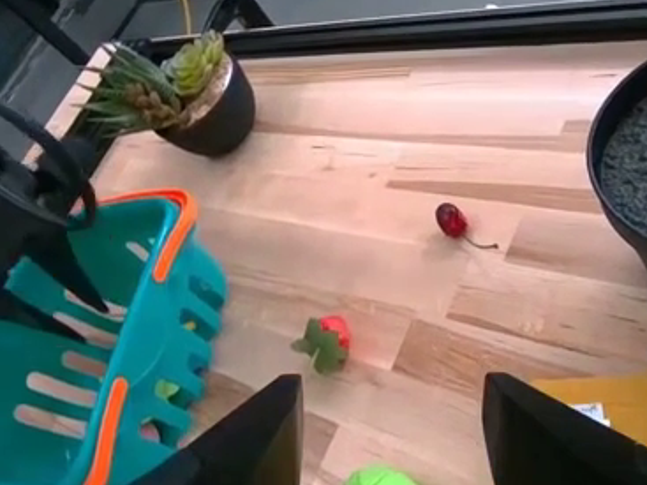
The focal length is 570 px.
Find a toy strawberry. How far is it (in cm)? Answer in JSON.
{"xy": [325, 343], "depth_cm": 36.9}
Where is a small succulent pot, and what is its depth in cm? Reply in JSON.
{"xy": [212, 131], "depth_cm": 52.7}
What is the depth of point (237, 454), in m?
0.073
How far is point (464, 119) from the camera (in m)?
0.443
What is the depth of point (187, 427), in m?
0.418
